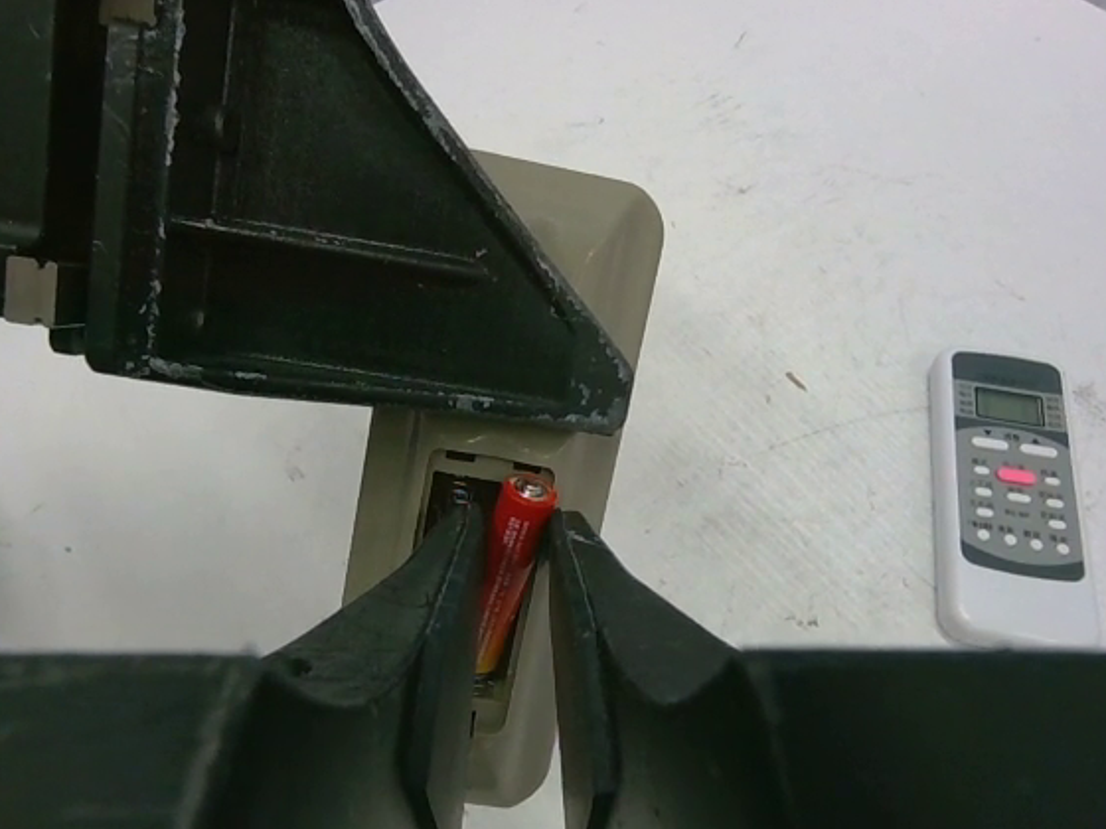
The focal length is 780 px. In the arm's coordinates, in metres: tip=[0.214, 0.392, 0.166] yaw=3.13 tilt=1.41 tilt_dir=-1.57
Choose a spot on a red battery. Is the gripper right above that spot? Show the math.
Red battery: at (512, 553)
Spot straight below the gripper: (515, 529)
Gap right in the image ≈ 0.000 m
Gap up in the image ≈ -0.006 m
Image right, in the arm's axes = (cos(yaw), sin(yaw)) = (cos(3.13), sin(3.13)) = (-1.000, 0.012)
Image up, in the arm's axes = (-sin(yaw), cos(yaw)) = (-0.012, -1.000)
Move = gap right × image right + gap up × image up = 0.000 × (-1.000, 0.012) + (-0.006) × (-0.012, -1.000) = (0.000, 0.006) m
New position = tip + move = (0.214, 0.392) + (0.000, 0.006) = (0.214, 0.398) m
Distance to move = √(0.000² + 0.006²) = 0.006 m
Lined up (within 0.02 m)? 0.006 < 0.02, so yes
